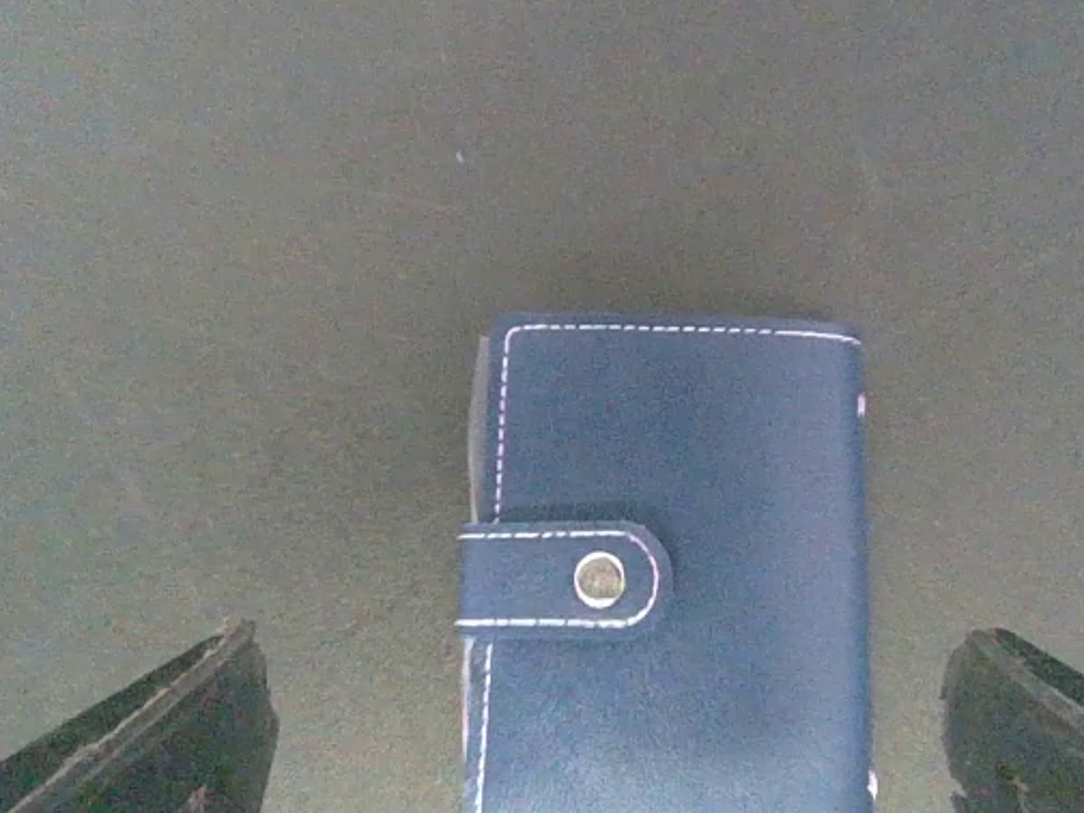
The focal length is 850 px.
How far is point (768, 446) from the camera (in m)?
0.168
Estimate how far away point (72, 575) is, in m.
0.192
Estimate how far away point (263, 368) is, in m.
0.199
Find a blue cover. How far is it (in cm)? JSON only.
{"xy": [682, 725], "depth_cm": 15.7}
